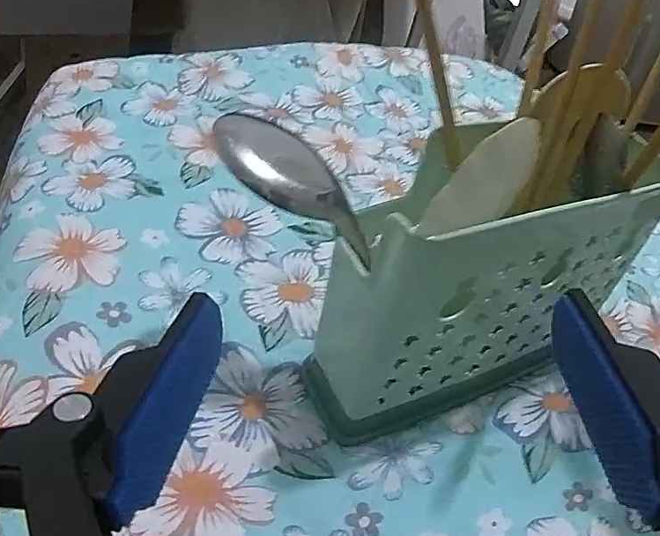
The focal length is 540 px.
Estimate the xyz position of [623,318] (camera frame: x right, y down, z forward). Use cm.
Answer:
(21.0, 4.5, 35.4)

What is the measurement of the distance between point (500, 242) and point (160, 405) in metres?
0.137

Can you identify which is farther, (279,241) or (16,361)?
(279,241)

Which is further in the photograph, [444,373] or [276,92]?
[276,92]

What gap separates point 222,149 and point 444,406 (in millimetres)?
177

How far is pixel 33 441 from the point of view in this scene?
0.074m

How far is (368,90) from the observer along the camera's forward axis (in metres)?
0.510

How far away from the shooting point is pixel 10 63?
1302 mm

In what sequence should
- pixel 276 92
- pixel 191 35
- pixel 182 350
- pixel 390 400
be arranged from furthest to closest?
pixel 191 35, pixel 276 92, pixel 390 400, pixel 182 350

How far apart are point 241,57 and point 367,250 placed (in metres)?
0.355

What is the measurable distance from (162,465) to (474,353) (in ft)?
0.632

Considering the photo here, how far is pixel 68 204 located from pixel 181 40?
0.874 m

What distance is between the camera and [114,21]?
2.927 ft

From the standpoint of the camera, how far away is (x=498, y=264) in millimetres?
200

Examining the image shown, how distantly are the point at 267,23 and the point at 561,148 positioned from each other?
1178mm

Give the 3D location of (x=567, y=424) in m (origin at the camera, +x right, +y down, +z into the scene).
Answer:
(0.132, 0.095, 0.282)

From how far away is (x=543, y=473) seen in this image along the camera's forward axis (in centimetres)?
26.0

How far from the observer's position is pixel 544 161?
0.227 meters

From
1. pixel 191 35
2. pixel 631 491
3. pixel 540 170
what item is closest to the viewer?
pixel 631 491

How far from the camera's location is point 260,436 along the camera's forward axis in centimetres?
25.5

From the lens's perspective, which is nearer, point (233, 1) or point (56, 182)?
point (56, 182)

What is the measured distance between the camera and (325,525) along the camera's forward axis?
227 mm

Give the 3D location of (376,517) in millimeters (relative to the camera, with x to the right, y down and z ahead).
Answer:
(19, 118, 235)
